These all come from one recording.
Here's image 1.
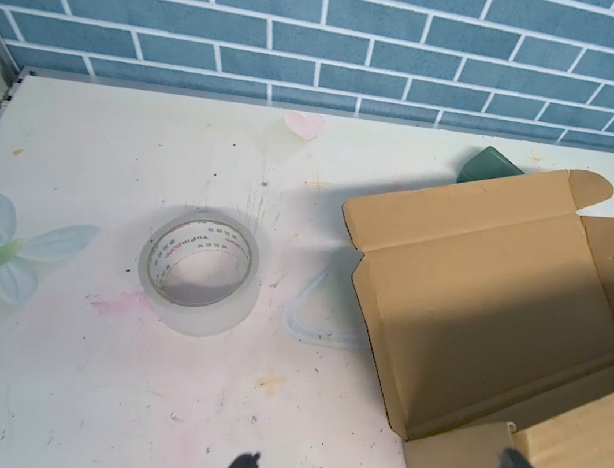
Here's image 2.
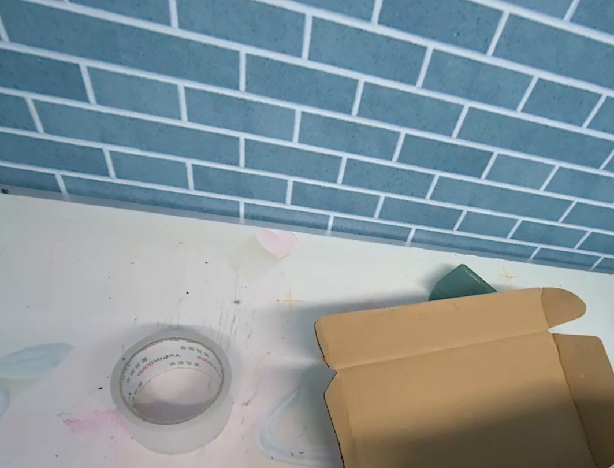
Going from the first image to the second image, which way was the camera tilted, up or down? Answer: up
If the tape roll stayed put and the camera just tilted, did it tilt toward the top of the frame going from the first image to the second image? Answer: yes
